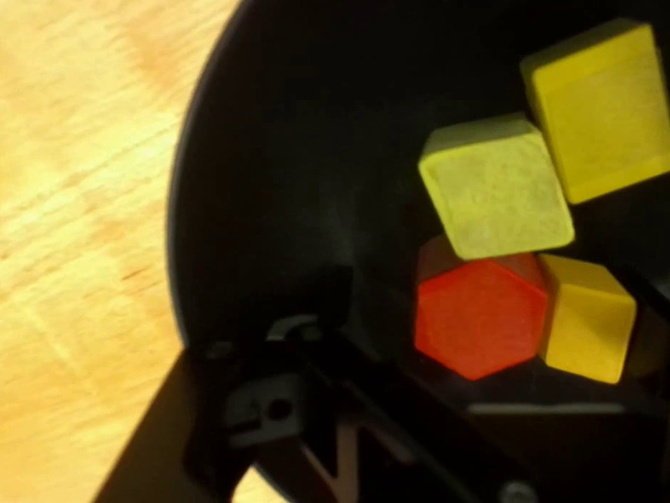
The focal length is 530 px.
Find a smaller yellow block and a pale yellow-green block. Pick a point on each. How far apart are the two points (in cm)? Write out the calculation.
Smaller yellow block: pixel (590, 334), depth ≈ 13.0 cm
Pale yellow-green block: pixel (499, 194), depth ≈ 12.3 cm
Difference in the image plane ≈ 4.1 cm
Depth difference = 13.0 - 12.3 = 0.7 cm
Distance = √(difference in the image plane² + depth difference²) = √(4.1² + 0.7²) = 4.2 cm
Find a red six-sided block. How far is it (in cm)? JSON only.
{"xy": [481, 322], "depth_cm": 13.3}
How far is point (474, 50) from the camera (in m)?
0.135
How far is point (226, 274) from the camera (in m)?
0.126
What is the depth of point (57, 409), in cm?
21.5
